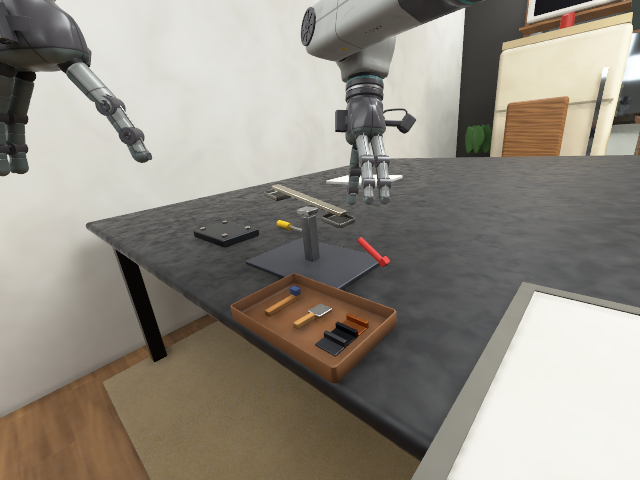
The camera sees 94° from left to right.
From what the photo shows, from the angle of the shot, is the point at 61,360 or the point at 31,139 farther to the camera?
the point at 61,360

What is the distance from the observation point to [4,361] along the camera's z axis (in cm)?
123.6

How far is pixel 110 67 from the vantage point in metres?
1.325

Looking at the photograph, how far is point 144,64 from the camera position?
1.415 metres

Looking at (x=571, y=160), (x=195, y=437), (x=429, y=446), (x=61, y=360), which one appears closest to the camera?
(x=429, y=446)

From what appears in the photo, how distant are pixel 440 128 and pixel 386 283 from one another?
3981 mm

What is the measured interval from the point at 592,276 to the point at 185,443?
1275 mm

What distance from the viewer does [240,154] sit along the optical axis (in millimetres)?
1862

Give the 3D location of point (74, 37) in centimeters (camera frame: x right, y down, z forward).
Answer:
(-24.2, -19.9, 29.3)

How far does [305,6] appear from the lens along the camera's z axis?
2029 millimetres

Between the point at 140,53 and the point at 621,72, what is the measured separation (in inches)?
134.21

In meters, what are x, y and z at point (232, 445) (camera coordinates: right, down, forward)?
(-0.304, 0.715, 1.033)

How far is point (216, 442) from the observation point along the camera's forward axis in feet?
3.442

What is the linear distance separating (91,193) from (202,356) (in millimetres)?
922

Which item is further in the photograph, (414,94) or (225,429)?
(414,94)

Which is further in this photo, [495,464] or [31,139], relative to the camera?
[31,139]

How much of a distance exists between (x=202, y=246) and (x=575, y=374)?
0.805m

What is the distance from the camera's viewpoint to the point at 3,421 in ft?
4.060

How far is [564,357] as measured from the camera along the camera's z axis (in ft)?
1.102

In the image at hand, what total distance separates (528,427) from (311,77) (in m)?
2.354

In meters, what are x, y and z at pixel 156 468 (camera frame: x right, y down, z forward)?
(-0.540, 0.755, 0.982)

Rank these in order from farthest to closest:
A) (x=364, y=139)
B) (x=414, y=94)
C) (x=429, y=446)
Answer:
(x=414, y=94), (x=364, y=139), (x=429, y=446)

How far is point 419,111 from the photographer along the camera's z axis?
3.424m
